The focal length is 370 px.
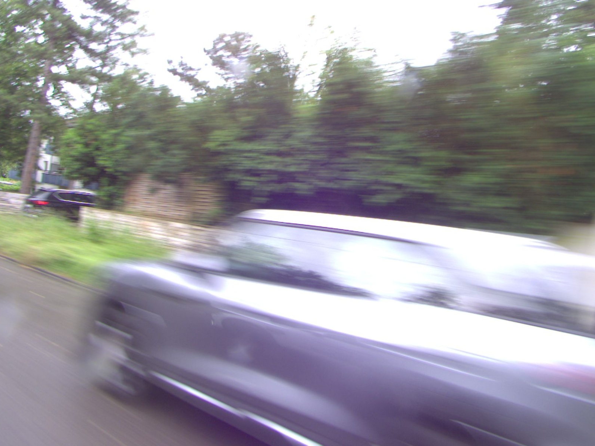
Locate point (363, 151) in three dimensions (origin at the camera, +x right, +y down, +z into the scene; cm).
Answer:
(135, -141, 753)

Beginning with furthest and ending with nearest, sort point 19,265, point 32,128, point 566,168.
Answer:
point 32,128, point 19,265, point 566,168

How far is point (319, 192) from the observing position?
383 inches

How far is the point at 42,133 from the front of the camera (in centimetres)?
2180

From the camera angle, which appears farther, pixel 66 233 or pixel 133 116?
pixel 133 116

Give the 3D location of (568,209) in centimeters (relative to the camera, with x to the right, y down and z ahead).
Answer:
(545, -26, 717)

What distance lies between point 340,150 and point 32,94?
2031 centimetres

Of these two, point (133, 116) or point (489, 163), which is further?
point (133, 116)

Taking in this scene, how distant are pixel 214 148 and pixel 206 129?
0.53m

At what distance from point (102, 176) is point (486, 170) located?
45.9 feet

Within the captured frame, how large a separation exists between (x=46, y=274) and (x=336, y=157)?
21.1 ft

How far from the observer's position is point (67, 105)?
1012 inches

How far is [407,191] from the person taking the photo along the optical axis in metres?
7.29

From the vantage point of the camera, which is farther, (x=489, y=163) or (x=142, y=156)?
(x=142, y=156)

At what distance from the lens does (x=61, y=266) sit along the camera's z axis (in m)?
7.75

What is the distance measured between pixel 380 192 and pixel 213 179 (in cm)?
539

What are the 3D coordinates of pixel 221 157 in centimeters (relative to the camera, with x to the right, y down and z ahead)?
(-207, -172, 1009)

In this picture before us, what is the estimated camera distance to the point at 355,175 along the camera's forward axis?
7.67 meters

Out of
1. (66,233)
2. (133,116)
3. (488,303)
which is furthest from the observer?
(133,116)

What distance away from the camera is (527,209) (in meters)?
6.57

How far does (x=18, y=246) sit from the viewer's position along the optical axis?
8.69m

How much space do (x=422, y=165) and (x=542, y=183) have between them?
206 centimetres

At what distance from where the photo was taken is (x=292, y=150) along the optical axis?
8.92 metres
